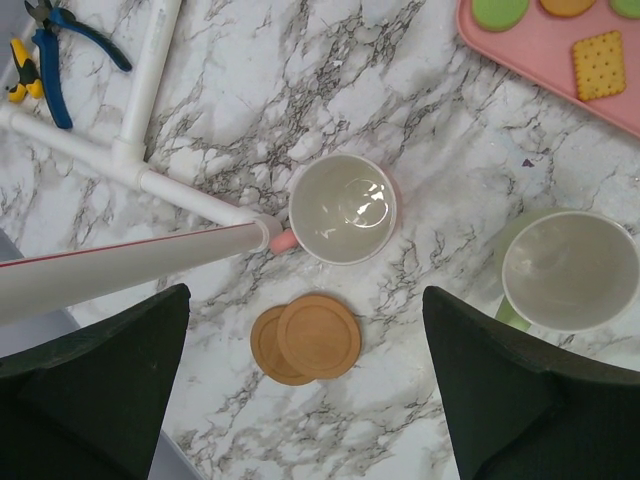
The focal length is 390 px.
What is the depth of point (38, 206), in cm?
50.8
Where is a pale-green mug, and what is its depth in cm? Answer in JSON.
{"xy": [567, 264], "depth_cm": 32.5}
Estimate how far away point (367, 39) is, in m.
0.362
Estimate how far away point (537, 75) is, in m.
0.324
